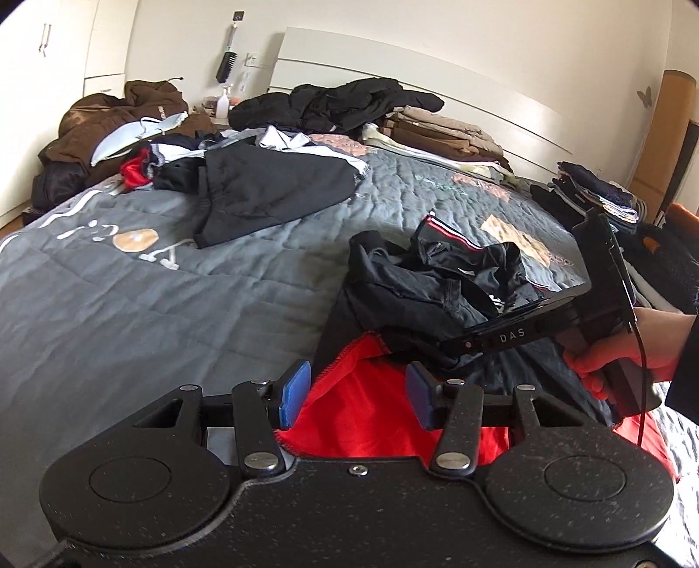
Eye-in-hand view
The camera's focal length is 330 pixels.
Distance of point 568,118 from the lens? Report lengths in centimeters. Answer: 140.5 centimeters
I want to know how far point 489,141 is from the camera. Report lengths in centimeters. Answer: 127.8 centimeters
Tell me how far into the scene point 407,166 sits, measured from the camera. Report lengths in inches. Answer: 39.8 inches
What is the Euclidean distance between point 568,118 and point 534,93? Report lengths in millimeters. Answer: 262 millimeters
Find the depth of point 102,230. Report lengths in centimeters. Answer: 32.6 centimeters
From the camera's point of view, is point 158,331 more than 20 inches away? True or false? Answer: false
